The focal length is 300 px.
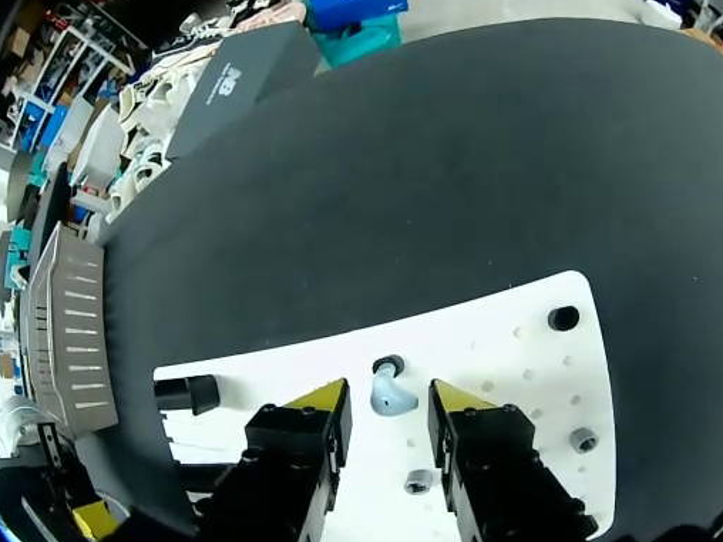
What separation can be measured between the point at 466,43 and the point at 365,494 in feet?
0.96

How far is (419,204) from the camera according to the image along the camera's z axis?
15.1cm

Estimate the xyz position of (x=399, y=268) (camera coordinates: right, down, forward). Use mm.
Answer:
(19, -1, 149)

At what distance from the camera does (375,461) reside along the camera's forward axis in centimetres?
12.8

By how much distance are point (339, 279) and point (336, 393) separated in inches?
2.84

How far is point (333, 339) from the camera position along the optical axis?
14.6 cm

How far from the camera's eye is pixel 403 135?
0.16 metres

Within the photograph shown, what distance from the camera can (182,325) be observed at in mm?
197

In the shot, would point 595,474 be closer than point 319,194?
Yes

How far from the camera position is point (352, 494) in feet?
0.42

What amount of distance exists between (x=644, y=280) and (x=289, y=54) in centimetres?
60.9

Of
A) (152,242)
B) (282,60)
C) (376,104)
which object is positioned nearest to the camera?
(376,104)

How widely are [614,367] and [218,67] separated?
28.39 inches

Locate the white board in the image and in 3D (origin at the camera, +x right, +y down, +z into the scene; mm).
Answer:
(527, 353), at (72, 37, 114)

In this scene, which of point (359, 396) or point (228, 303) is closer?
point (359, 396)

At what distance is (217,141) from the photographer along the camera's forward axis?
221 mm

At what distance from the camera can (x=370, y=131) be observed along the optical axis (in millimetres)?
169

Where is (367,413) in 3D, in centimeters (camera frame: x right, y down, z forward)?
(0.2, 6.9, 13.3)
